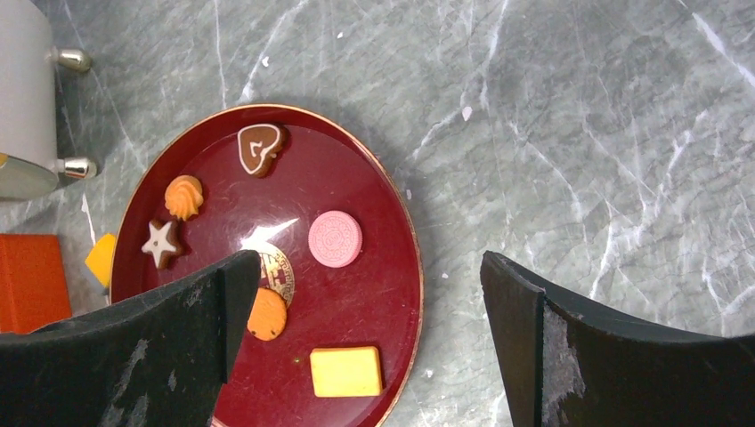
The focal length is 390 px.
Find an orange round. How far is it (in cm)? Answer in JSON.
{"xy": [265, 325], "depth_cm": 32.0}
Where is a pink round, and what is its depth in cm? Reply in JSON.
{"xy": [334, 230], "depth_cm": 30.7}
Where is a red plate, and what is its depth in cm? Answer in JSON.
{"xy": [354, 302], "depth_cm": 30.4}
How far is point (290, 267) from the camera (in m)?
0.325
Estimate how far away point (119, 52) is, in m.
0.421
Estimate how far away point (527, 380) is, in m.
0.102
